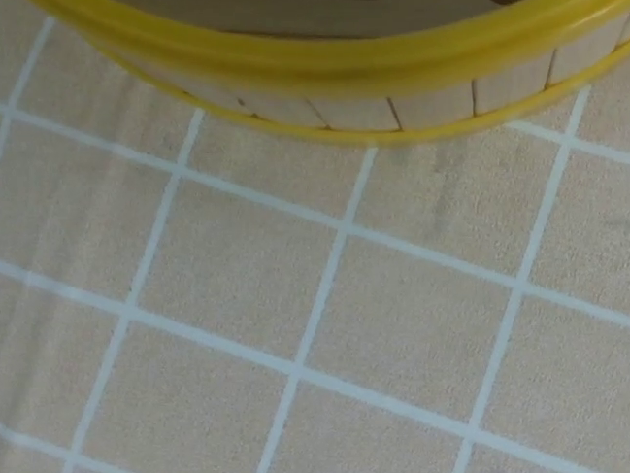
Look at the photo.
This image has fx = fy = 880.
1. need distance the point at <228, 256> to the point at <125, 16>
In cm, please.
7.9 centimeters
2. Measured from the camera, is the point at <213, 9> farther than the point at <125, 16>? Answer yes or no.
yes
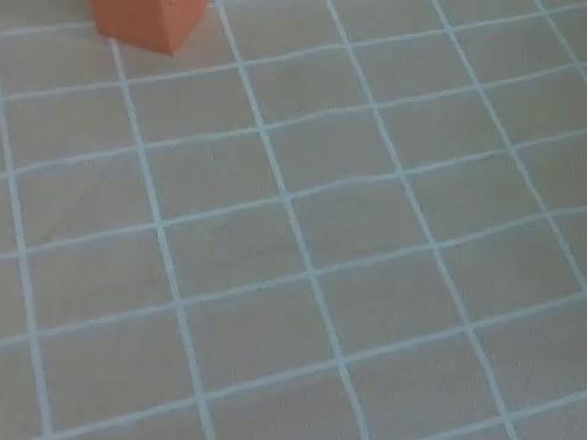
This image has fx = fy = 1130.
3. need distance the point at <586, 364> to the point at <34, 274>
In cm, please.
20.2 centimeters
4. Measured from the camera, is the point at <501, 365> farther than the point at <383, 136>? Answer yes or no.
no
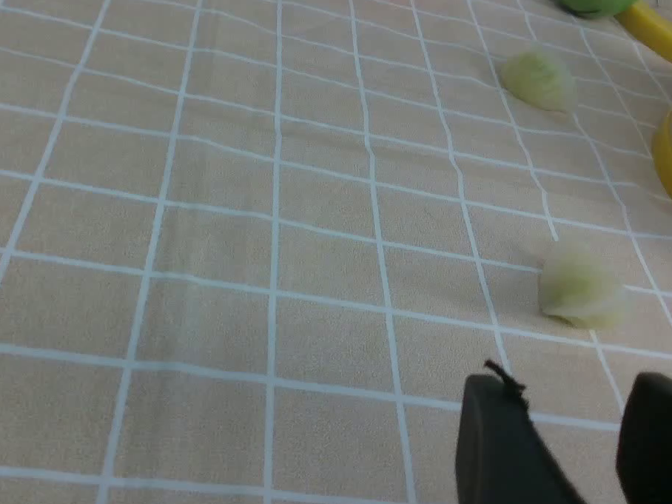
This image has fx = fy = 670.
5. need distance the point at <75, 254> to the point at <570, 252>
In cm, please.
23.8 centimeters
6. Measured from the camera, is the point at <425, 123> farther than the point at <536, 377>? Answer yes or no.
yes
